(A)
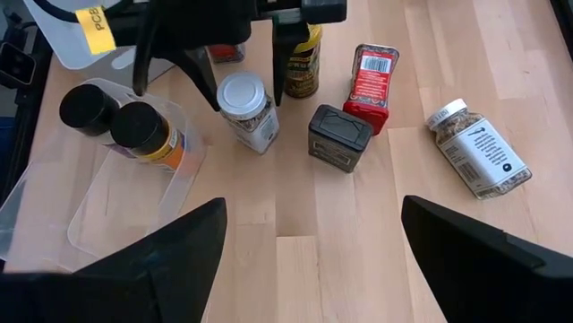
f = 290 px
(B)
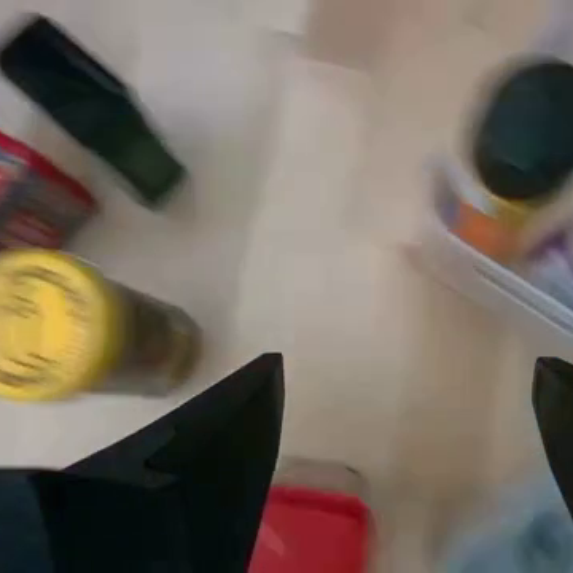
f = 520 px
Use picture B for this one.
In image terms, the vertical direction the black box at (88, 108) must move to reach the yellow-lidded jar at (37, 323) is down.
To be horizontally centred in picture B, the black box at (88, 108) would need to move right.
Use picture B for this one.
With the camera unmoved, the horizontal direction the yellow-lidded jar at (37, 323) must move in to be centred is right.
